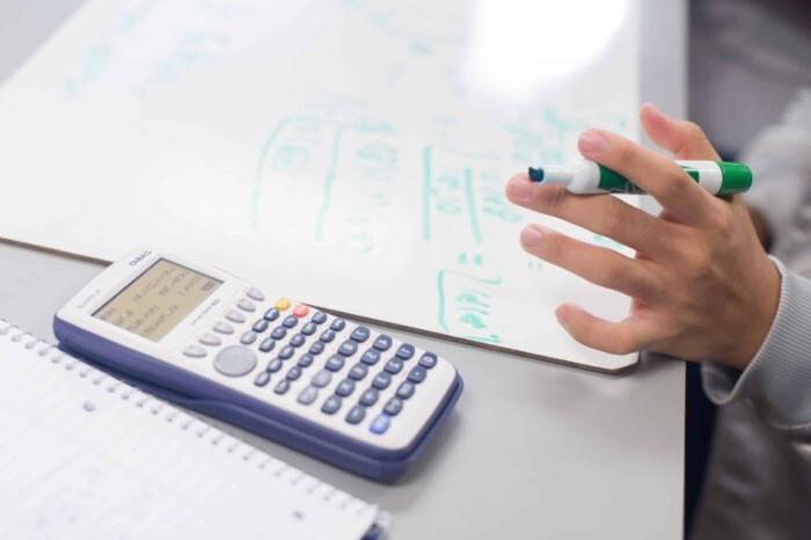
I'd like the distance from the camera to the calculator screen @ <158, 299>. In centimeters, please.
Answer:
61.2 cm.
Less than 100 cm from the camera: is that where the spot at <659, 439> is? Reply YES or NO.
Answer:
YES.
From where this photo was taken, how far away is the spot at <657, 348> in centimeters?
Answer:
63.6 cm.
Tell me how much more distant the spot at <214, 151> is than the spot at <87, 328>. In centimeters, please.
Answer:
15.1 cm.
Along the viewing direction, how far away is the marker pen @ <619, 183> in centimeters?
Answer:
62.6 cm.
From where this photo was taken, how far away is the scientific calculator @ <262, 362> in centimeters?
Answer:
58.5 cm.
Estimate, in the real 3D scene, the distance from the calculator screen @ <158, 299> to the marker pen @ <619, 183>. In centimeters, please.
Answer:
22.1 cm.
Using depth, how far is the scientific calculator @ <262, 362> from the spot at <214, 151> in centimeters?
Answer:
19.7 cm.
